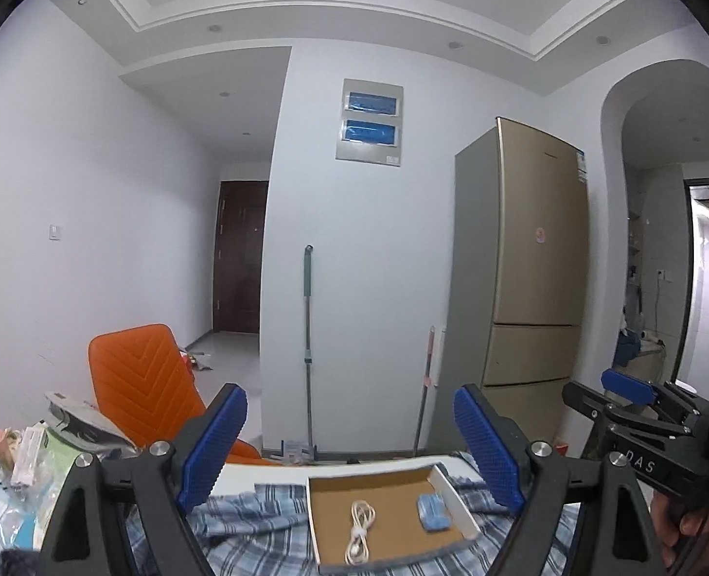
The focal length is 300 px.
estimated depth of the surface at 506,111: 147.3 cm
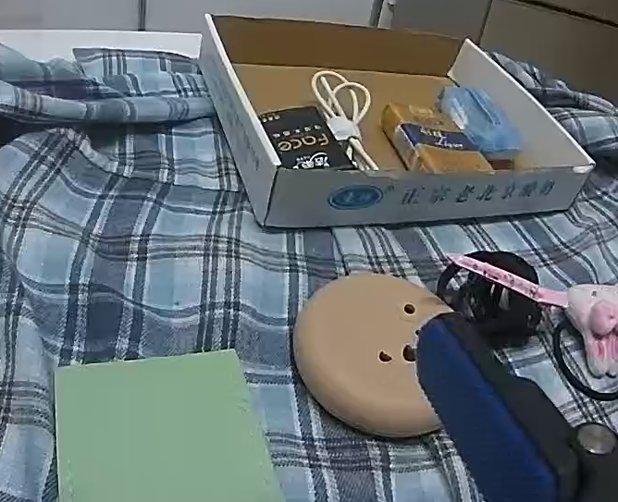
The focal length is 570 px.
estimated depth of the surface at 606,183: 44.0 cm
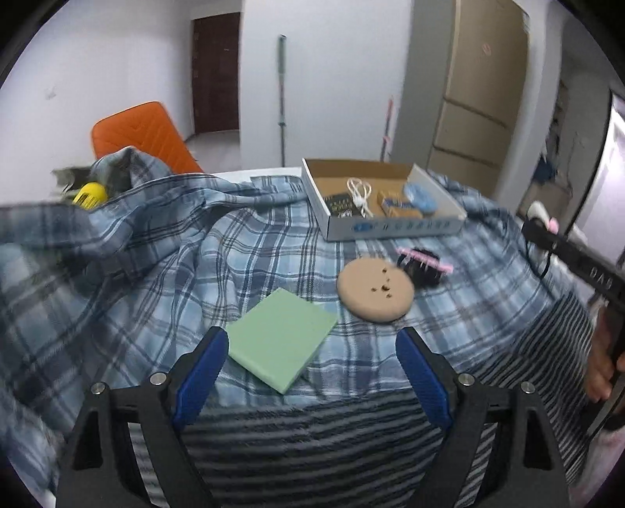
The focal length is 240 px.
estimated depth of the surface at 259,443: 10.5 cm
